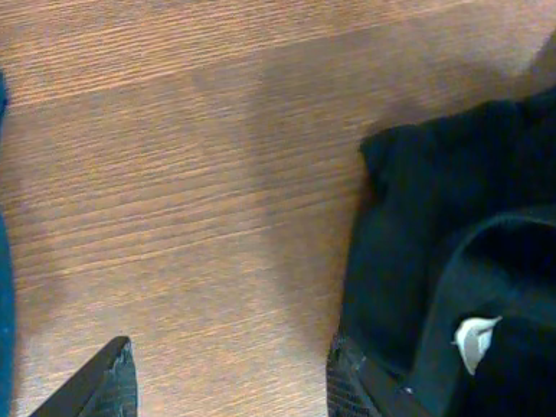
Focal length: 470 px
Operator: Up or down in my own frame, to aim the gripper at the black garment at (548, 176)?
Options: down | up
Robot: down
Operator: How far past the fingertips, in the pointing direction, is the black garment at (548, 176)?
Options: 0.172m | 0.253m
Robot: 0.172m
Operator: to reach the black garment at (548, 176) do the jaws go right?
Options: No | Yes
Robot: Yes
